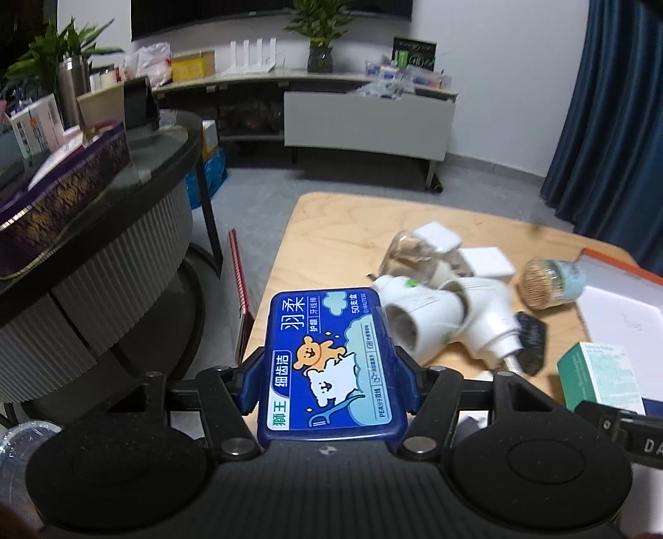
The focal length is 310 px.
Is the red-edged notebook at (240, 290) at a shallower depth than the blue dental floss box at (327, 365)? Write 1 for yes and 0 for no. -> 0
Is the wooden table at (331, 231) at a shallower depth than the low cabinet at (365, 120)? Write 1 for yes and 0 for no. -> 1
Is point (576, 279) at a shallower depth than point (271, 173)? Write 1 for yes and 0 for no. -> 1
